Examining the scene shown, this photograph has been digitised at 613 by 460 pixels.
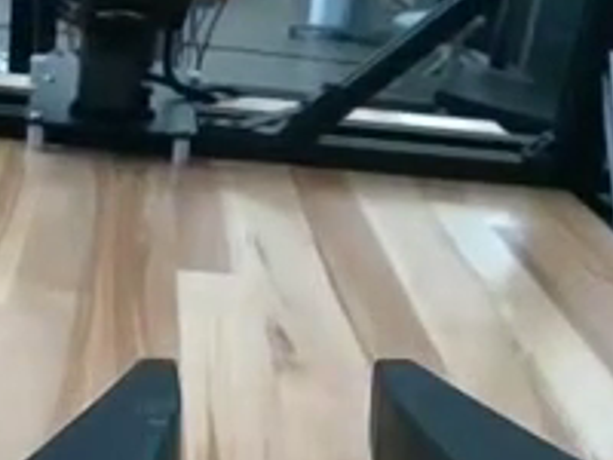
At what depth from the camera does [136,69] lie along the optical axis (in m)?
0.725

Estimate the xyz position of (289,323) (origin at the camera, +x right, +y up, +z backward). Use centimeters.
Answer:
(-1.1, -4.9, -52.4)

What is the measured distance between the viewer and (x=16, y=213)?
603 mm

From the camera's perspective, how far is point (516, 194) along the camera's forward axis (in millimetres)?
782

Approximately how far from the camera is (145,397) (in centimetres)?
9.2

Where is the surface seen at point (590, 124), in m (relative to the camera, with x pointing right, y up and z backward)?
(0.212, 0.080, -0.783)

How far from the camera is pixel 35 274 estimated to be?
0.526m

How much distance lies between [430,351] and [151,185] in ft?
0.824

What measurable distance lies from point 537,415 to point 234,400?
0.144 metres

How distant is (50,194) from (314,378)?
0.841 ft

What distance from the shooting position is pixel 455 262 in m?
0.636

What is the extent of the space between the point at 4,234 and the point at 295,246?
0.177 m

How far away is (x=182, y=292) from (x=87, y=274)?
0.054 meters

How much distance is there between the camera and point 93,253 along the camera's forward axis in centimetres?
56.3

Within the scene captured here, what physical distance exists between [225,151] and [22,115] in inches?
6.09

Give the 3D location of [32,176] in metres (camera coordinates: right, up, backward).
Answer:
(-0.189, 0.037, -0.664)

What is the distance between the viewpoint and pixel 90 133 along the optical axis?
72.3 cm

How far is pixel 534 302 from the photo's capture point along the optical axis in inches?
23.60
